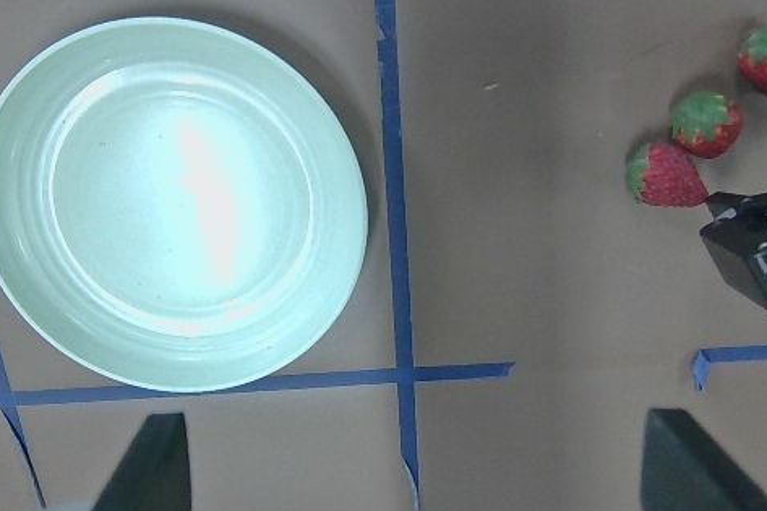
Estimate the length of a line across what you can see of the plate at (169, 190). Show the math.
True span ≈ 19.5 cm
Edge pixels: (170, 18), (170, 390)
Span in the image = 390 − 18 = 372 px
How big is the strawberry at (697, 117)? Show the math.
True span ≈ 3.2 cm
Edge pixels: (677, 104), (734, 142)
Span in the image = √((734 − 677)² + (142 − 104)²) = 69 px
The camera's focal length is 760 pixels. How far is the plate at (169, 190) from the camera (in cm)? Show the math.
Depth = focal length × true span ÷ span in the image = 760 × 19.5 ÷ 372 = 39.8 cm
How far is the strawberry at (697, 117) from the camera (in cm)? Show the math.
Depth = focal length × true span ÷ span in the image = 760 × 3.2 ÷ 69 = 35.2 cm
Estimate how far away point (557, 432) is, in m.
0.454
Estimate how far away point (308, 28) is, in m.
0.370
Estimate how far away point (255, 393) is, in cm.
44.6
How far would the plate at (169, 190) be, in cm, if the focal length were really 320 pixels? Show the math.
Depth = focal length × true span ÷ span in the image = 320 × 19.5 ÷ 372 = 16.8 cm
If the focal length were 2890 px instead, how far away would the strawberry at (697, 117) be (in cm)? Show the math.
Depth = focal length × true span ÷ span in the image = 2890 × 3.2 ÷ 69 = 134.0 cm
